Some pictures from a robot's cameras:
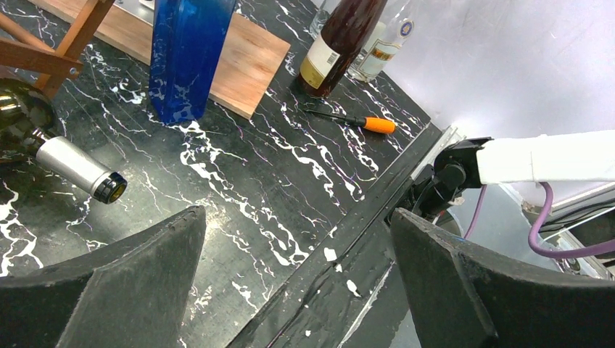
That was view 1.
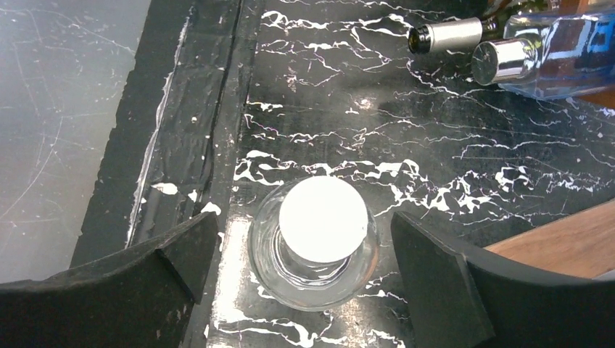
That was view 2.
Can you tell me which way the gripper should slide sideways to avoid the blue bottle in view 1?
right
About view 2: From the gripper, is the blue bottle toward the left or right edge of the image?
right
